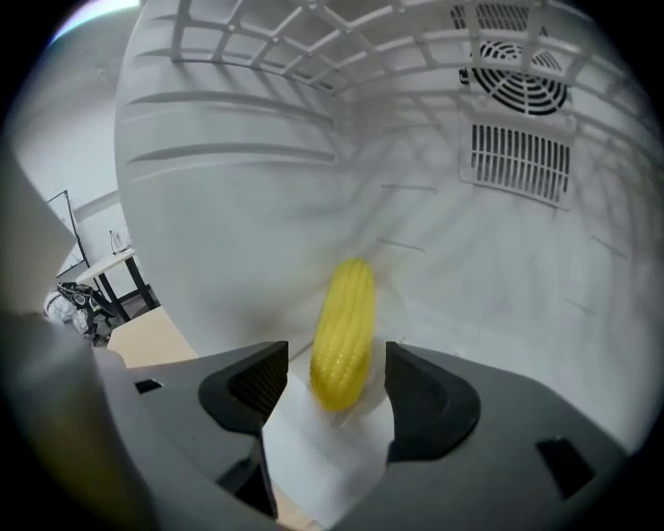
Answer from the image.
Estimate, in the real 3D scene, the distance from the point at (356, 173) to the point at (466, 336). 0.203 metres
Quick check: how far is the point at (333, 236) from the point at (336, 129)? 0.114 metres
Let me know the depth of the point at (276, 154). 0.102 metres
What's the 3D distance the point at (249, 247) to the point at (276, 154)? 0.076 metres
